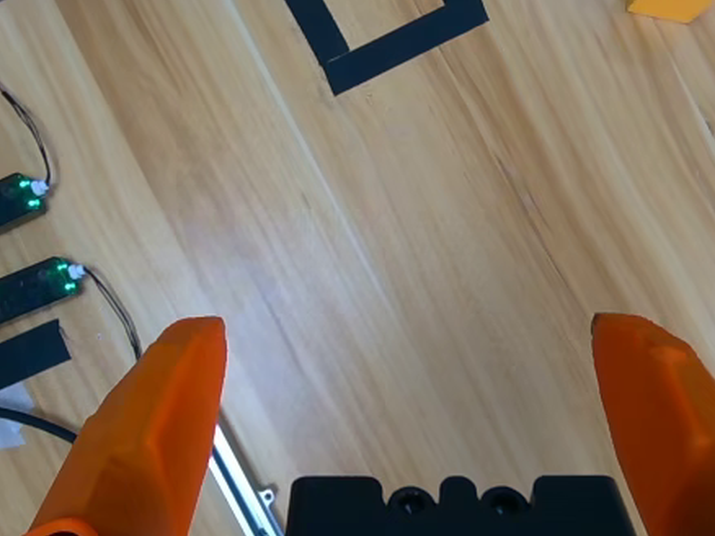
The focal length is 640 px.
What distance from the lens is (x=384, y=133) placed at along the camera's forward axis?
37.7 cm

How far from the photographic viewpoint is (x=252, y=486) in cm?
36.1

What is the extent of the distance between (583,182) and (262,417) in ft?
0.760

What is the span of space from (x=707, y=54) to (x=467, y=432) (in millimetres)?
266

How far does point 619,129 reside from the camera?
1.229ft

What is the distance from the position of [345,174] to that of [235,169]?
0.063 meters

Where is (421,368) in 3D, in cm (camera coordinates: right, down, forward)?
(3.7, 5.8, 36.7)

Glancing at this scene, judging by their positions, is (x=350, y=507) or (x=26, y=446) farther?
(x=26, y=446)

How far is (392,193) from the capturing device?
37.4 cm

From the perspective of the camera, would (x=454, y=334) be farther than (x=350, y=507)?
Yes

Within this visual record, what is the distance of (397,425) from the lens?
36.5 cm

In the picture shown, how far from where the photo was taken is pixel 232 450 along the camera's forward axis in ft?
1.198

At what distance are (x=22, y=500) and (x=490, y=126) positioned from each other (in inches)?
13.59

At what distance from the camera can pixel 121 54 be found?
1.254 ft

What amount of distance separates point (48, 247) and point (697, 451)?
364 millimetres

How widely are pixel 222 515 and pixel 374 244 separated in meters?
0.178

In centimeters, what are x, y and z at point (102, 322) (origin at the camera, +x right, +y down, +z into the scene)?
(-14.6, 3.2, 37.1)

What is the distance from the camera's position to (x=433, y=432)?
1.195ft

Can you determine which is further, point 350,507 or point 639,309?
point 639,309

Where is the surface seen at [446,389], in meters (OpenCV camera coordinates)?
(0.052, 0.070, 0.366)

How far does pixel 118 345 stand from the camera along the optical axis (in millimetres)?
370
